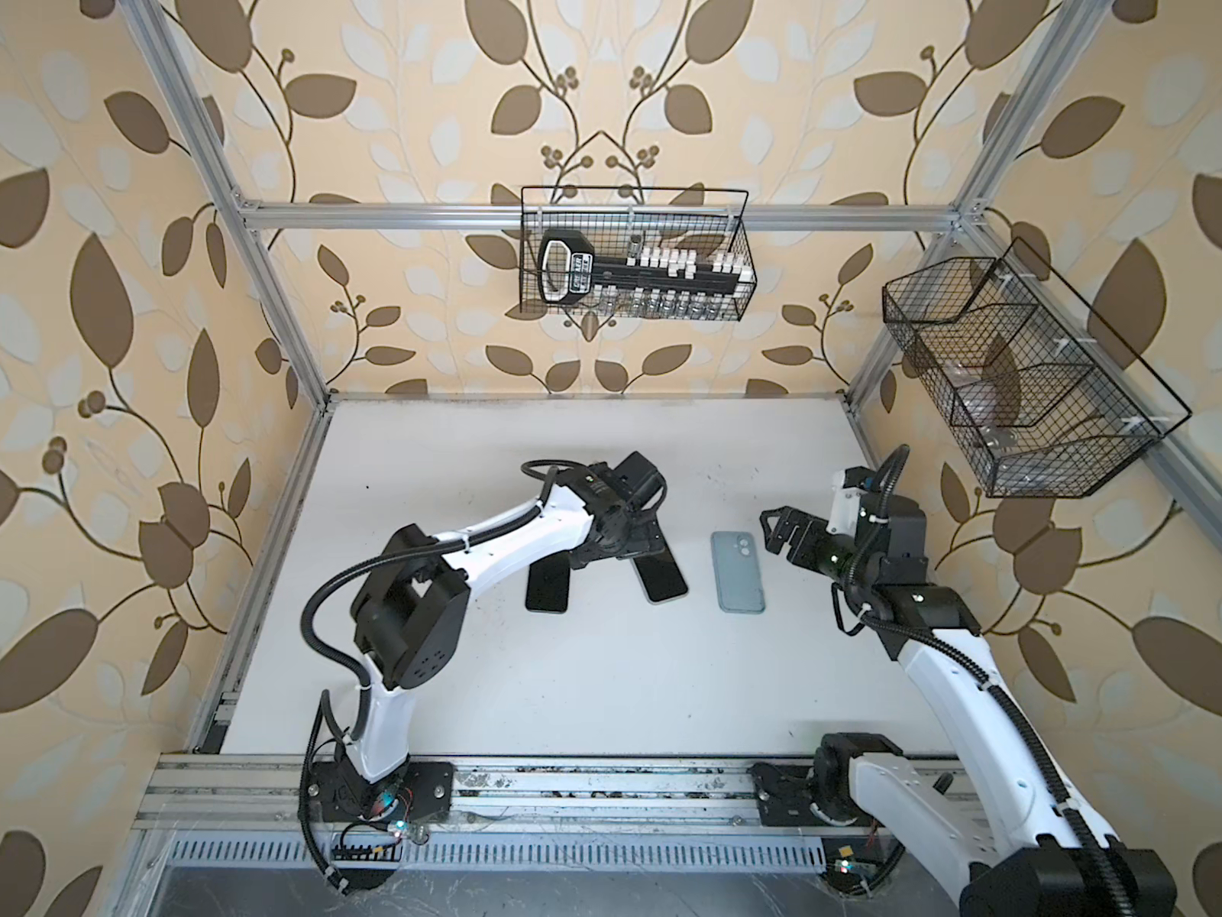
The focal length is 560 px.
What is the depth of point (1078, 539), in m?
0.74
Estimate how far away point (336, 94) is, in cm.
81.4
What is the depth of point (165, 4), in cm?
73.7
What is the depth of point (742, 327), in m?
1.14
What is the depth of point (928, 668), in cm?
51.4
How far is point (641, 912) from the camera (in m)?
0.68
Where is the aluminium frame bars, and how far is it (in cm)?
(253, 220), 94.2 cm
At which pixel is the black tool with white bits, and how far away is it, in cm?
(569, 268), 84.8 cm
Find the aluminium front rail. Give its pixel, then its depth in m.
(198, 818), 0.742 m
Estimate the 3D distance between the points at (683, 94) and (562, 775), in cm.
97.7
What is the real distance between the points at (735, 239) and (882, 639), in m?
0.66
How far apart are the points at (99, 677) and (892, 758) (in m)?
0.93
